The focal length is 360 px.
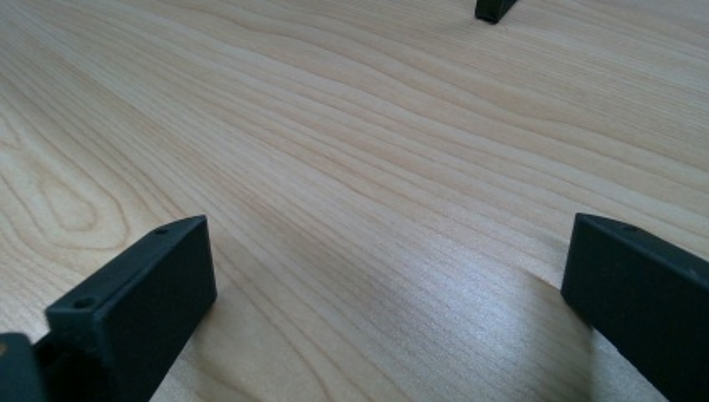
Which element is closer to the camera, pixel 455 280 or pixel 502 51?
pixel 455 280

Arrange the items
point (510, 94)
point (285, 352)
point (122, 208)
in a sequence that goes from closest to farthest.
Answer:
1. point (285, 352)
2. point (122, 208)
3. point (510, 94)

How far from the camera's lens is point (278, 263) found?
12.9 cm

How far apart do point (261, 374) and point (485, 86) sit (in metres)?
0.172

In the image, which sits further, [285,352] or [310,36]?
[310,36]

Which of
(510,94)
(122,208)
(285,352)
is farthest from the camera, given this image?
(510,94)

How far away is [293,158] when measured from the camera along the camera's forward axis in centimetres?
16.1

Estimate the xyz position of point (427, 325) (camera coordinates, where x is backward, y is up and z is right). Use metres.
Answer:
(-0.117, -0.040, 0.024)

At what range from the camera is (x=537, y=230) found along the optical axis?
0.140 m

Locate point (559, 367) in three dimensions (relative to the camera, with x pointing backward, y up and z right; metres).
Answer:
(-0.111, -0.051, 0.063)

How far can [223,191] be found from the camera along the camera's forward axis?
0.148 metres

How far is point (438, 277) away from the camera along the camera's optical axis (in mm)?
127

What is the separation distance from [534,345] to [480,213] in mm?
51

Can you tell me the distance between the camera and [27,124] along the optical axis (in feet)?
0.557

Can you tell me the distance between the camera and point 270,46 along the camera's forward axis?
0.216 m

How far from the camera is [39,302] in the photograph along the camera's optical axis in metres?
0.104

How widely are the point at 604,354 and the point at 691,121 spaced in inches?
5.82

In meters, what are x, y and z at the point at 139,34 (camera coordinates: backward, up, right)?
(-0.223, 0.103, -0.132)

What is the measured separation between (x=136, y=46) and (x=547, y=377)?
26.0 cm

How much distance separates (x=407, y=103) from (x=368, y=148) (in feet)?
0.125

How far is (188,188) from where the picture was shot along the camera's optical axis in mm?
149

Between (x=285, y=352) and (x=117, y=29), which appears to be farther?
(x=117, y=29)

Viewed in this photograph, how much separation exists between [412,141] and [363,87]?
0.046 meters
